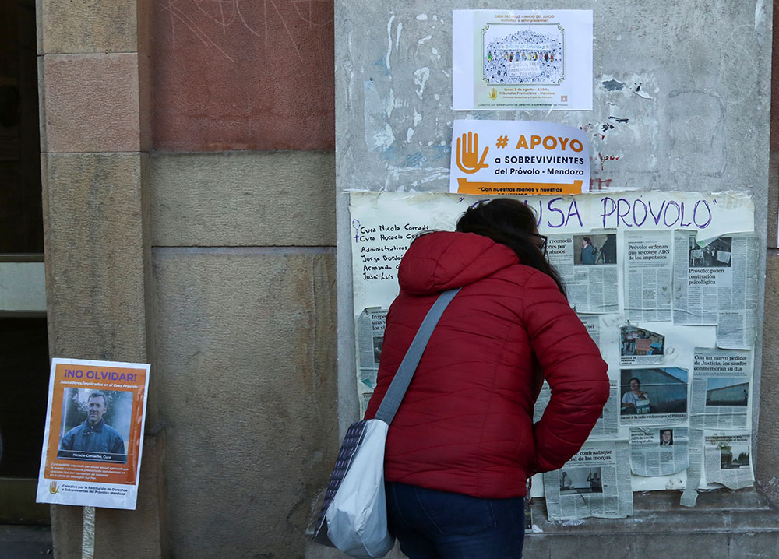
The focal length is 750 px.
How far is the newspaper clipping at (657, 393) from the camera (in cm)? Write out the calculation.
Edge pixels: (620, 396), (687, 396)
Real size ≈ 29.8 cm
Apparent size = 687 - 620 = 67 px
Distance = focal length * real size / apparent size = 750 * 29.8 / 67 = 333.6 cm
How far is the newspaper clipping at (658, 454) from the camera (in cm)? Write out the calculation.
Edge pixels: (629, 451), (688, 451)
Real size ≈ 26.2 cm
Apparent size = 688 - 629 = 59 px
Distance = focal length * real size / apparent size = 750 * 26.2 / 59 = 333.1 cm
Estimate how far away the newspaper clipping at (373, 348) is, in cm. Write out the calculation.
Edge pixels: (374, 306), (362, 383)
Real size ≈ 34.7 cm
Apparent size = sqrt((374 - 362)^2 + (383 - 306)^2) = 78 px
Distance = focal length * real size / apparent size = 750 * 34.7 / 78 = 333.7 cm
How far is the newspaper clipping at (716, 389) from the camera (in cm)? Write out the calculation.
Edge pixels: (720, 349), (721, 430)
Real size ≈ 36.2 cm
Apparent size = sqrt((721 - 720)^2 + (430 - 349)^2) = 81 px
Distance = focal length * real size / apparent size = 750 * 36.2 / 81 = 335.2 cm
